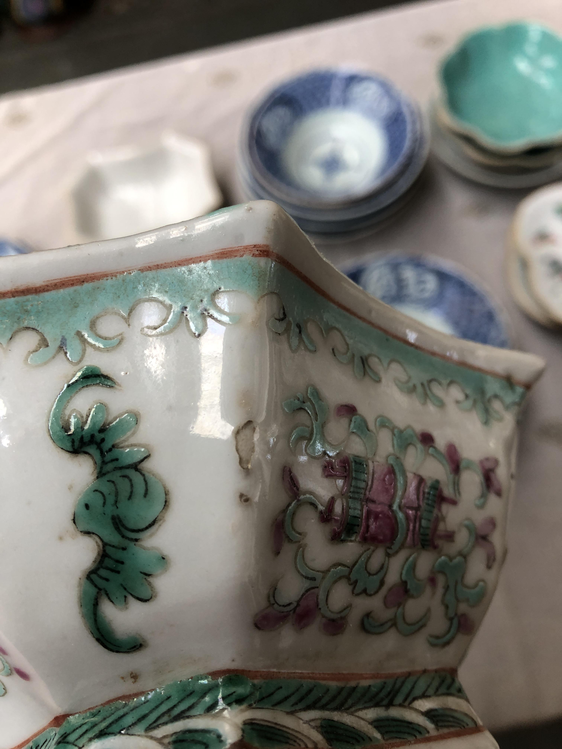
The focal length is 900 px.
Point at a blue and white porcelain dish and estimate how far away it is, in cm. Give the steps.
Position in the image: (354, 206)
Opposite edges: (252, 197), (420, 171)
Span in pixels = sqrt((420 - 252)^2 + (197 - 171)^2) = 170 px
Actual span ≈ 10.3 cm
Depth = focal length * actual span / span in pixels = 900 * 10.3 / 170 = 54.5 cm
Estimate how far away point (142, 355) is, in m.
0.313
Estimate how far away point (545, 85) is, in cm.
60.2
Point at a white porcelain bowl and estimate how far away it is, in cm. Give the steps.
Position in the image: (145, 188)
Opposite edges: (76, 207), (212, 168)
Span in pixels = sqrt((212 - 76)^2 + (207 - 168)^2) = 141 px
Actual span ≈ 9.4 cm
Depth = focal length * actual span / span in pixels = 900 * 9.4 / 141 = 60.0 cm
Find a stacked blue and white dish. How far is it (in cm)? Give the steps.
Position in the image: (334, 150)
Opposite edges: (240, 154), (427, 147)
Span in pixels = sqrt((427 - 240)^2 + (154 - 147)^2) = 187 px
Actual span ≈ 12.3 cm
Depth = focal length * actual span / span in pixels = 900 * 12.3 / 187 = 59.2 cm
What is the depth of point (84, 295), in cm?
31.8
